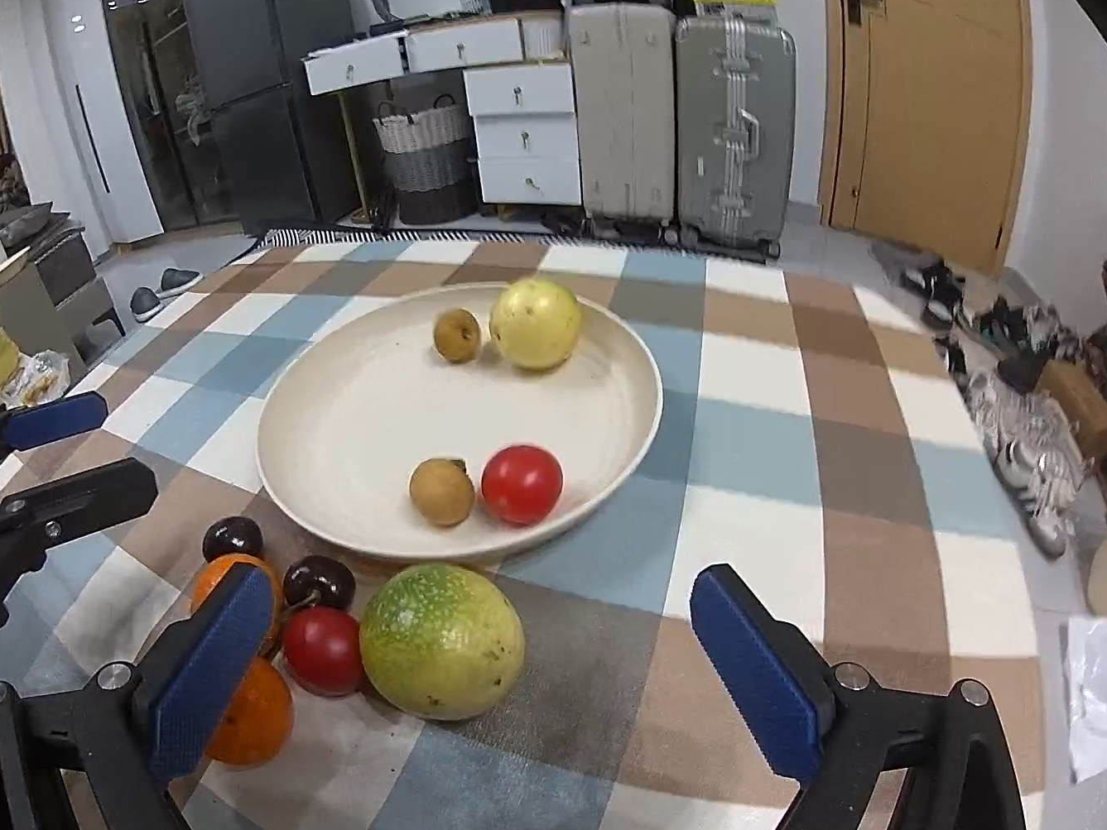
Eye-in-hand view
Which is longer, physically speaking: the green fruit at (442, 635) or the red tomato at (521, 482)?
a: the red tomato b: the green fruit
b

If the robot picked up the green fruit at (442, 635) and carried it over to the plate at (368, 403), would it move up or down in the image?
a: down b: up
b

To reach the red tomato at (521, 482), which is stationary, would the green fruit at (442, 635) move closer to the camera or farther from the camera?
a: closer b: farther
b

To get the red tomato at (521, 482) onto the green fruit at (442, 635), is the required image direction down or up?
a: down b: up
a

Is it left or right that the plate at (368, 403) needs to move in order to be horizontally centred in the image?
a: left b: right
b

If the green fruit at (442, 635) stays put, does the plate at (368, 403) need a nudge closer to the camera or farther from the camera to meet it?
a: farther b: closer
b

